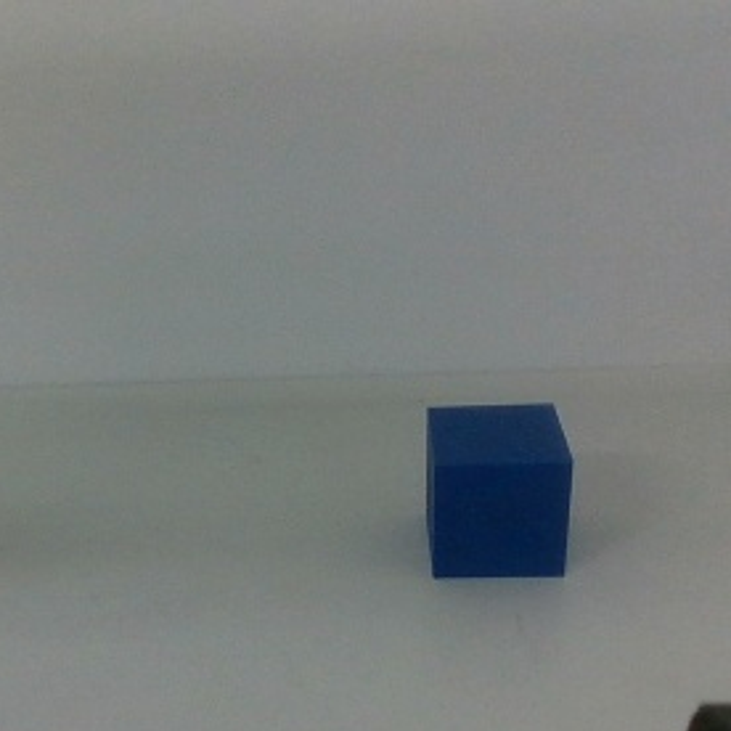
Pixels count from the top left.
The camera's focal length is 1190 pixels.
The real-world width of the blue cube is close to 5.1 centimeters.
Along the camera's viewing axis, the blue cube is 43.1 centimeters out.
